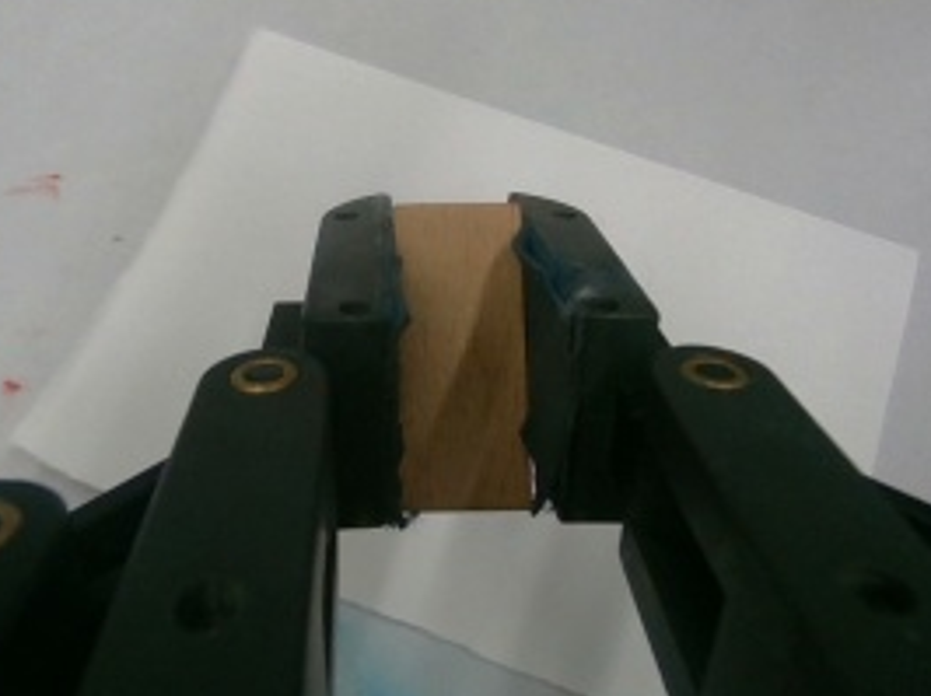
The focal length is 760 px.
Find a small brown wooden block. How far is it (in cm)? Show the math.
Position in the image: (463, 365)
Opposite edges: (461, 207), (465, 508)
Apparent size = √((465 − 461)² + (508 − 207)²) = 301 px
Real size ≈ 3.9 cm
Depth = focal length × real size ÷ apparent size = 760 × 3.9 ÷ 301 = 9.8 cm
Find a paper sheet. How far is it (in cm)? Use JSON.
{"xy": [771, 285], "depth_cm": 15.0}
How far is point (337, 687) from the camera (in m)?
0.133
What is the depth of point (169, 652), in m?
0.048
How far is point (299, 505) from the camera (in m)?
0.060
